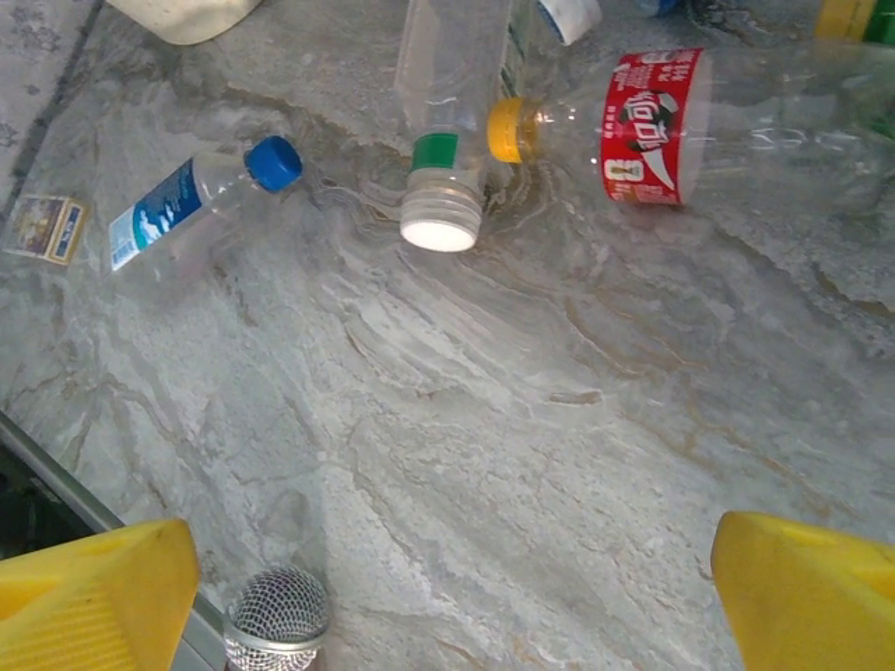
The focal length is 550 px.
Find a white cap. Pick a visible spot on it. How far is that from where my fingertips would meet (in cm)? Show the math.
Where the fingertips would meet: pixel (455, 542), depth: about 9.3 cm
White cap: pixel (567, 28), depth: about 26.5 cm
Ahead = object depth - fingertip depth = 26.5 - 9.3 = 17.2 cm
Right of the fingertips: about 5.6 cm
Down from the fingertips: about -18.6 cm
Total distance = sqrt(ahead^2 + right^2 + down^2) = sqrt(17.2^2 + 5.6^2 + (-18.6)^2) = 25.9 cm
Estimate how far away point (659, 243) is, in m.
0.26
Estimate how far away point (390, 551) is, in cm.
28.3
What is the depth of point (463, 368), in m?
0.29
